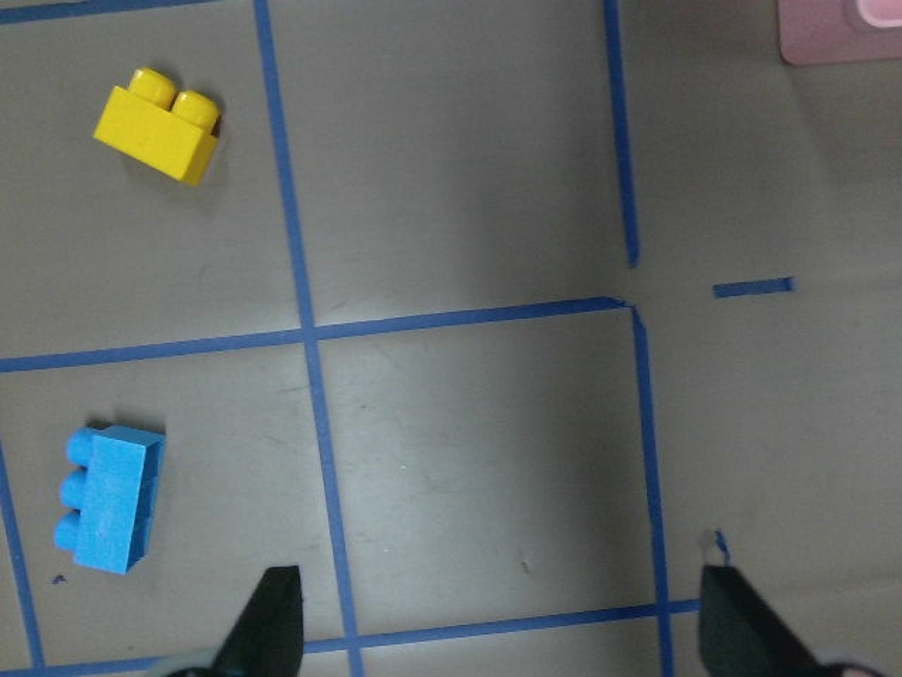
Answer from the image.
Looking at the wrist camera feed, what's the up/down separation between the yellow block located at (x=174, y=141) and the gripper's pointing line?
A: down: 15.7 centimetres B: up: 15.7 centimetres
B

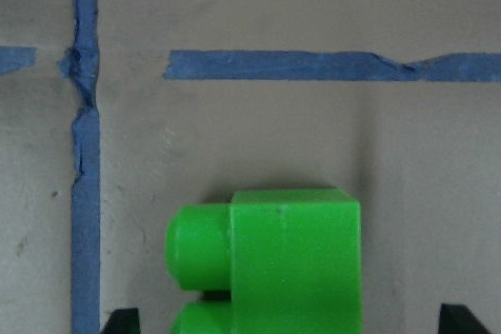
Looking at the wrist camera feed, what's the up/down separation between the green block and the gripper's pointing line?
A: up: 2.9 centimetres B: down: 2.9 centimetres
A

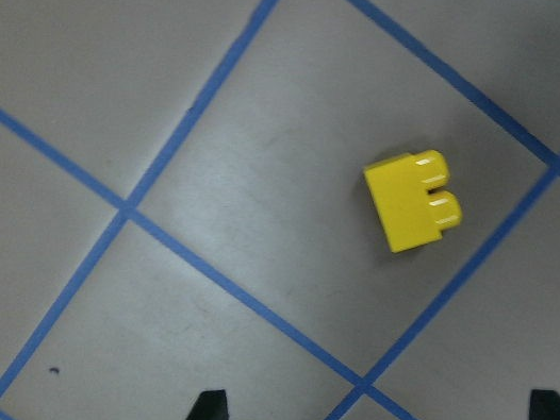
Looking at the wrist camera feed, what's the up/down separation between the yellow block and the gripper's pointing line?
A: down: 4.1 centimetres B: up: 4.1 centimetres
B

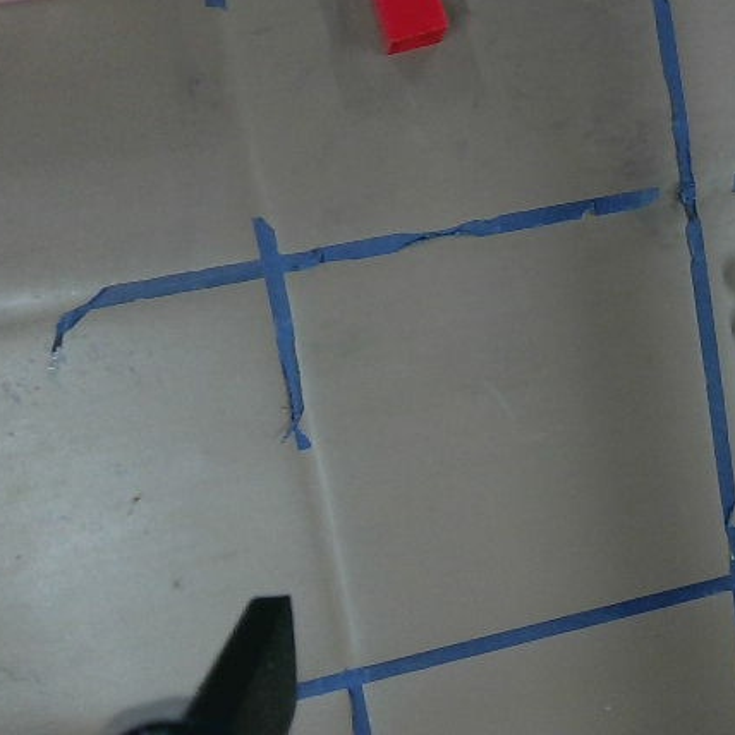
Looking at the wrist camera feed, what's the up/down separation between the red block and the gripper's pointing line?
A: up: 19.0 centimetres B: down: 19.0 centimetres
A

